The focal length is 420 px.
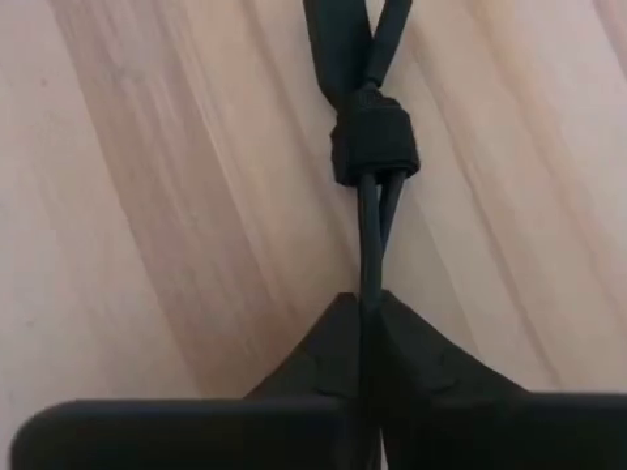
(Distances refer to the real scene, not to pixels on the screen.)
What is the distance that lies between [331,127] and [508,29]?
0.180ft

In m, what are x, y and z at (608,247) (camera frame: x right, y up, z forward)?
(0.077, -0.003, 0.108)

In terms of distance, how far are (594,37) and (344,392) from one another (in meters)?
0.12

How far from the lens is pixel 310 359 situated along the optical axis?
0.225 ft

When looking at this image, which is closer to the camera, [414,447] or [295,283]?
[414,447]

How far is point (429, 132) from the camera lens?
0.11 meters

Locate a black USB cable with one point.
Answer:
[366,144]

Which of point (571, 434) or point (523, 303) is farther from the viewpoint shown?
point (523, 303)

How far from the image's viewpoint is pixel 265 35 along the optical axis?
110mm

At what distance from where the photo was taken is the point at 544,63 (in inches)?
4.36

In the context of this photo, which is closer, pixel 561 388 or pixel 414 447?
pixel 414 447

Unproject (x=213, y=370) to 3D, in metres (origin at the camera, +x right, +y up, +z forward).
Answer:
(-0.024, -0.033, 0.104)

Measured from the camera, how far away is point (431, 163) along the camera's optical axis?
0.356 feet

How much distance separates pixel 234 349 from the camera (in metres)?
0.10

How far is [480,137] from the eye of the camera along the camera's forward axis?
10.9 centimetres

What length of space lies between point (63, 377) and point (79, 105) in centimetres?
6.8

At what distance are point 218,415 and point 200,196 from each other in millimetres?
79

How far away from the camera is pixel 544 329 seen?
0.11 m
